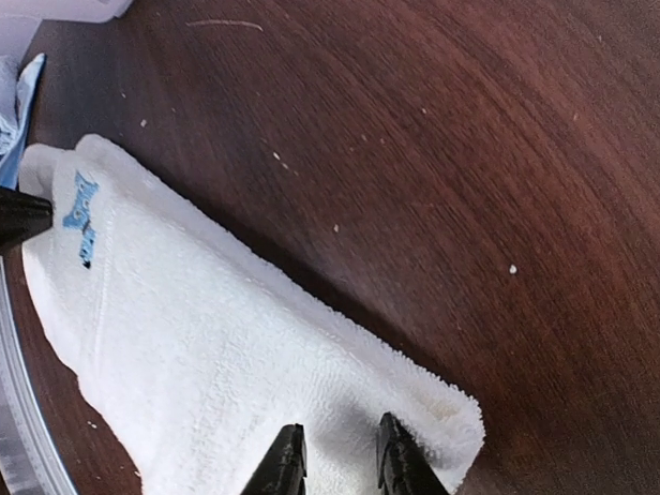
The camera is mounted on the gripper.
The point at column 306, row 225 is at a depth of 5 inches.
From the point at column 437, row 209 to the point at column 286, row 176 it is 2 inches.
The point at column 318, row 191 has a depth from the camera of 4 inches.
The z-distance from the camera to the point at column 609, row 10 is 3 inches.
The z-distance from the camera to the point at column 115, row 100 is 7 inches.
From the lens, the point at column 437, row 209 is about 4 inches away.
